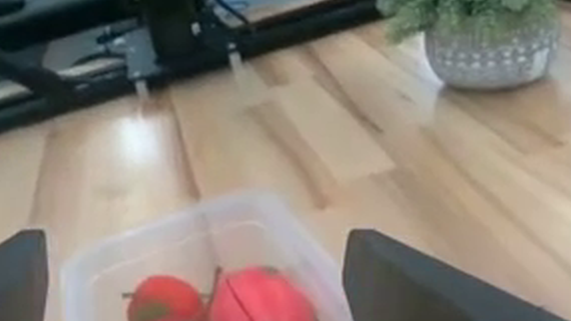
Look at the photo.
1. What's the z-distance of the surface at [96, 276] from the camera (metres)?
The estimated depth of the surface at [96, 276] from the camera is 0.339 metres.
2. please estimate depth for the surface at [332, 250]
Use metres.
From the lens, the surface at [332, 250] is about 0.395 metres away.
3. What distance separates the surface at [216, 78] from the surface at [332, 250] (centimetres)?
The distance from the surface at [216, 78] to the surface at [332, 250] is 34.1 centimetres.
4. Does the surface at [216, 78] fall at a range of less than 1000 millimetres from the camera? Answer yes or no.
Yes.
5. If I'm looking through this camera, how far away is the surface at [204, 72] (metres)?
The distance between the lens and the surface at [204, 72] is 0.714 metres.
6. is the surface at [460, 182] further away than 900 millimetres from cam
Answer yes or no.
No.
